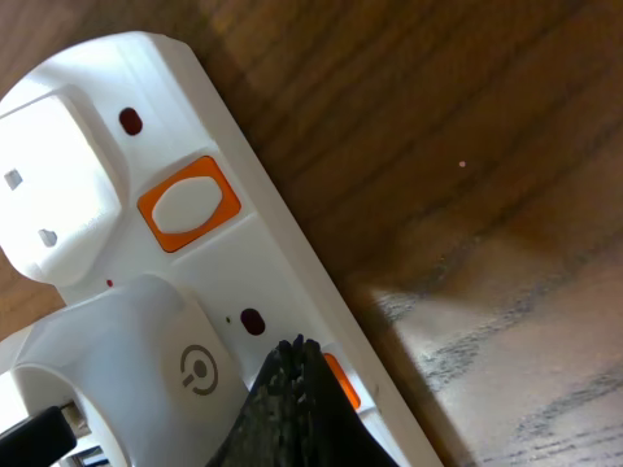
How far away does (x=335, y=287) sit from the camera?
11.5 cm

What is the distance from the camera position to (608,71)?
89 mm

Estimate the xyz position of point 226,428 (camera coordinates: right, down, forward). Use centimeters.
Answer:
(-1.7, 3.8, 8.0)

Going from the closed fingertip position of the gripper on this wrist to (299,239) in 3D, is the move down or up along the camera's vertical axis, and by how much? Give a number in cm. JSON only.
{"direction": "up", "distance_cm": 3.3}

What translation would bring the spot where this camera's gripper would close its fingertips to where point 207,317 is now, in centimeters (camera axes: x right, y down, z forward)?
(-1.7, -1.4, 0.4)

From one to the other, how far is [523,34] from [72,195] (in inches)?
4.31

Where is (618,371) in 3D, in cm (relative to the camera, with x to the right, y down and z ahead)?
(7.0, 3.2, 10.3)

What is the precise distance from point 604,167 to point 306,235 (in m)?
0.068

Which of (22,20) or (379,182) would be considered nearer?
(379,182)

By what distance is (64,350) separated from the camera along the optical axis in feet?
0.240

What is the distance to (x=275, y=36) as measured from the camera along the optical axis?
106 millimetres

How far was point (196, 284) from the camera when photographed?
99mm

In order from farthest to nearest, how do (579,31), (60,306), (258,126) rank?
1. (60,306)
2. (258,126)
3. (579,31)

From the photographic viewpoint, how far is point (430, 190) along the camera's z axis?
0.341 ft

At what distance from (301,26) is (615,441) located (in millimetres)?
125

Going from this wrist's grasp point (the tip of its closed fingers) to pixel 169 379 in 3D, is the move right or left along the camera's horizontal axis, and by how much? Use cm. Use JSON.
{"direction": "left", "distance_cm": 1.7}

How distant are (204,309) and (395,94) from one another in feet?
0.224

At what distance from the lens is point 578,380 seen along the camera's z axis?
0.105 m

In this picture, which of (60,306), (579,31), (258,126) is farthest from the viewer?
(60,306)

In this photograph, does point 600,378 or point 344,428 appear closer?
point 344,428

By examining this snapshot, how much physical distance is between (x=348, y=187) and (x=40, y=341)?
0.253ft

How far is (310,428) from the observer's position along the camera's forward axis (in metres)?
0.062

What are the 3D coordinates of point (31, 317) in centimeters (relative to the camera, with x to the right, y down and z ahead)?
(-11.4, 3.4, 16.1)

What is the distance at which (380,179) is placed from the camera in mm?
107

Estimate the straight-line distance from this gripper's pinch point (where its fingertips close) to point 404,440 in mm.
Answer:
38

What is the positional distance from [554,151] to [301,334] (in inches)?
2.72

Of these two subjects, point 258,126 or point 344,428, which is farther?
point 258,126
